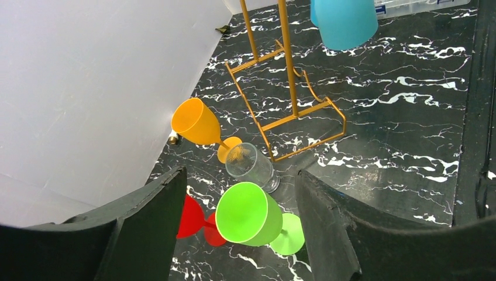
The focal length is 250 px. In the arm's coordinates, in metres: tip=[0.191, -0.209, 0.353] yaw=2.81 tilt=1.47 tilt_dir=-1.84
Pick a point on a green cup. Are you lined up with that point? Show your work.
Green cup: pixel (248, 213)
Where the gripper would land if it went straight down: (347, 256)
Gap right in the picture ≈ -0.122 m
Gap up in the picture ≈ 0.060 m
Picture right, in the arm's axes = (cos(yaw), sin(yaw)) = (cos(2.81), sin(2.81)) = (-0.946, 0.326)
Picture up, in the arm's axes = (-sin(yaw), cos(yaw)) = (-0.326, -0.946)
Move = gap right × picture right + gap up × picture up = -0.122 × (-0.946, 0.326) + 0.060 × (-0.326, -0.946) = (0.096, -0.097) m
New position = tip + move = (0.191, -0.209) + (0.096, -0.097) = (0.287, -0.306) m
Distance to move = √(0.096² + (-0.097)²) = 0.136 m
Lined up (within 0.02 m)? 0.136 ≥ 0.02, so no
